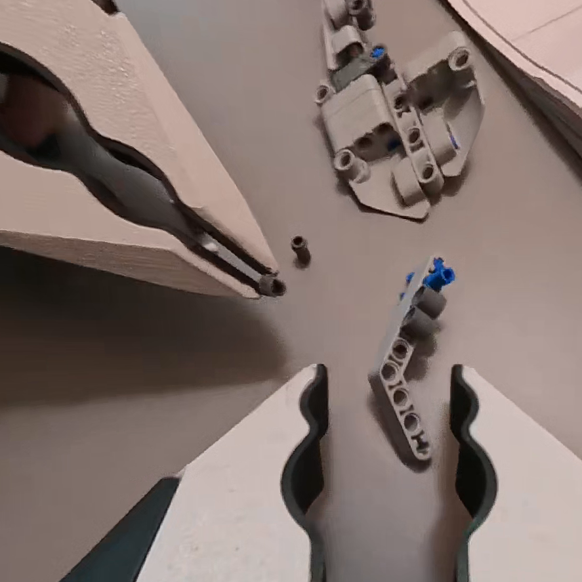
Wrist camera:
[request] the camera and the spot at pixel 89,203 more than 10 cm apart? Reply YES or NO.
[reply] YES
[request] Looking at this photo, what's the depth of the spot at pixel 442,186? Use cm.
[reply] 19.2 cm
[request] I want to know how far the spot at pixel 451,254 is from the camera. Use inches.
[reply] 7.2 in
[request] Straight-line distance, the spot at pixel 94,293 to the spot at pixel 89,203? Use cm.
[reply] 7.7 cm
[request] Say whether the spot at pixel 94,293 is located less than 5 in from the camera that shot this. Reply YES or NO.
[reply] NO
